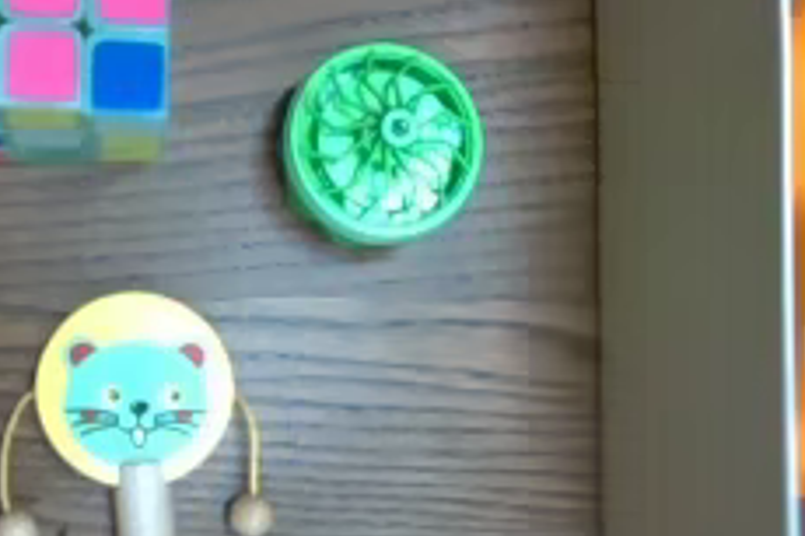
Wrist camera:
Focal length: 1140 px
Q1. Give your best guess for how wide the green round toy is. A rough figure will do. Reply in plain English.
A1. Close to 5 cm.

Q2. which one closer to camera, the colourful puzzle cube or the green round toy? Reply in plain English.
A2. The closer one is the colourful puzzle cube.

